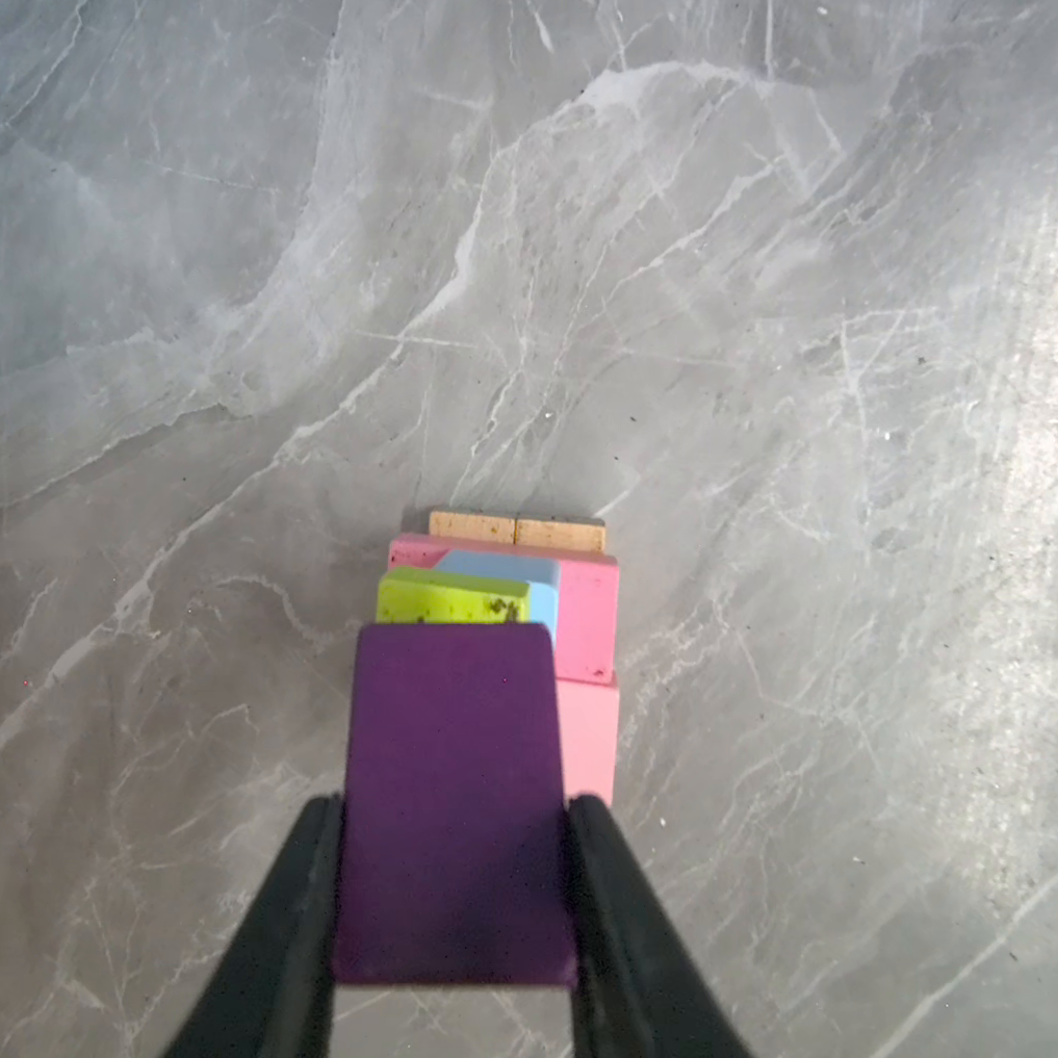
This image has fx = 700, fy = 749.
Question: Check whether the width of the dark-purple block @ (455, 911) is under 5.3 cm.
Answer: yep

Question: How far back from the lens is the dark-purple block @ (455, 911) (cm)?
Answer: roughly 8.5 cm

